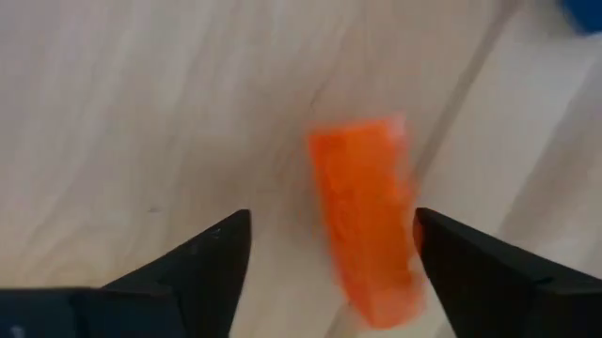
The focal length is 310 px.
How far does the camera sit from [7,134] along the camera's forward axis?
11.0cm

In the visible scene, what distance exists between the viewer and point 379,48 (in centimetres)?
11.3

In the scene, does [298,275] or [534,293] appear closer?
[534,293]

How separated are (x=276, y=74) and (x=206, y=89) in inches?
1.03

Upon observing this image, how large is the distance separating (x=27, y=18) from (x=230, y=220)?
3.85 inches

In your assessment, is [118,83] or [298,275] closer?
[118,83]

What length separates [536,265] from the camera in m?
0.064

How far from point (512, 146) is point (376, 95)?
62 mm

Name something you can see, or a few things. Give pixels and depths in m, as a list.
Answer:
- orange block [367, 221]: 0.099 m

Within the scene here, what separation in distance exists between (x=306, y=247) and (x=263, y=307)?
34 millimetres

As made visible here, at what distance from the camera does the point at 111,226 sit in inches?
4.72

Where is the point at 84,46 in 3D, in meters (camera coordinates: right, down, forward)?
(-0.077, -0.044, 0.105)

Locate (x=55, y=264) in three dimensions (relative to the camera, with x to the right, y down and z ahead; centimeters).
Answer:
(-10.0, 3.7, 12.1)

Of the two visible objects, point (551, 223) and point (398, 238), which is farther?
point (551, 223)

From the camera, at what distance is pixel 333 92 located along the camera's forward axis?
0.115 meters

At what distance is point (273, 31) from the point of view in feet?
0.358

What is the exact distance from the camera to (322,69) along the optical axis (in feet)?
0.371

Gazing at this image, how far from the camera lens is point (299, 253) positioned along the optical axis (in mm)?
128
